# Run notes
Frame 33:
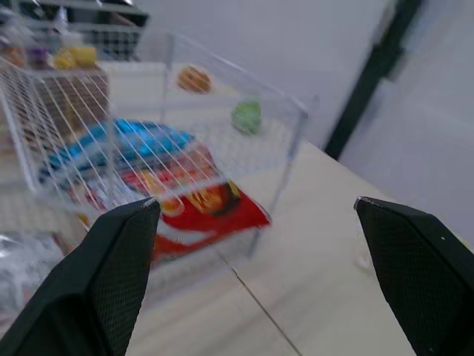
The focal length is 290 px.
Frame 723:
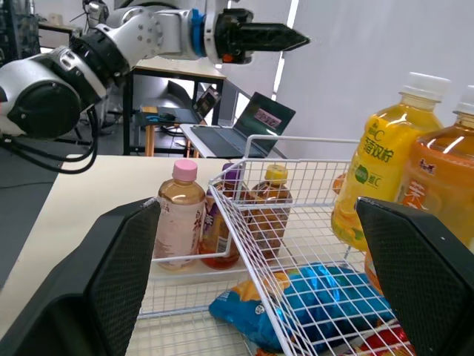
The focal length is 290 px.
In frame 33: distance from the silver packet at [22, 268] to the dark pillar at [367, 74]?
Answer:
~75.3 centimeters
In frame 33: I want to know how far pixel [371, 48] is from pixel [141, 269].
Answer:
~76.8 centimeters
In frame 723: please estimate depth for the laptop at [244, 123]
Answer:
~129.8 centimeters
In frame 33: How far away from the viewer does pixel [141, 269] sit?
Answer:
~8.2 centimeters
